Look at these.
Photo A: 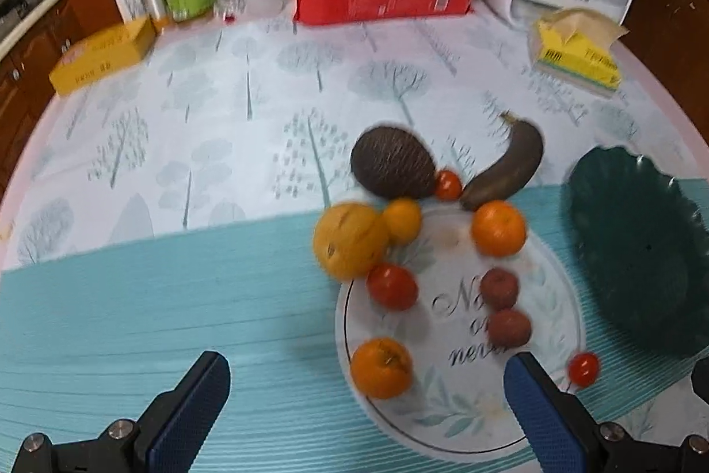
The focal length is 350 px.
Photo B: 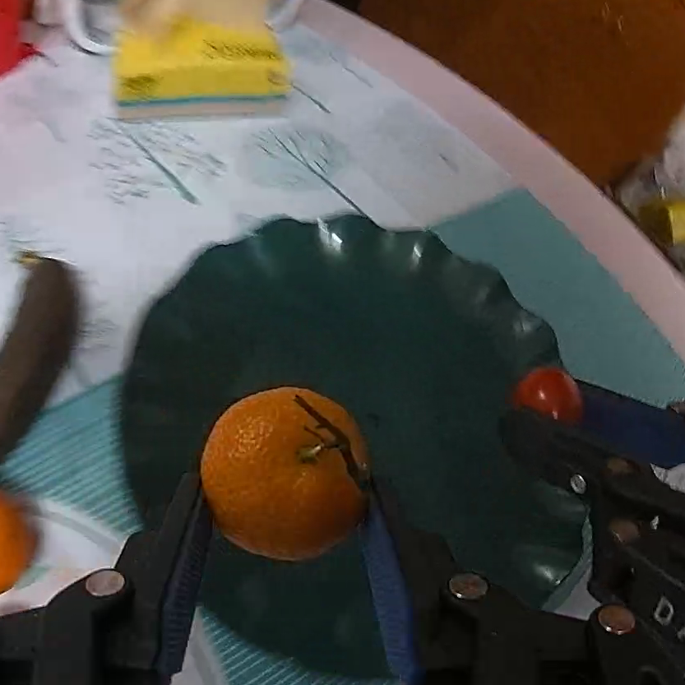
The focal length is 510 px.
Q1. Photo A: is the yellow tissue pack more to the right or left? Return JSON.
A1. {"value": "right"}

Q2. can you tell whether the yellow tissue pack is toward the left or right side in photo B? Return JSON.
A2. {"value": "left"}

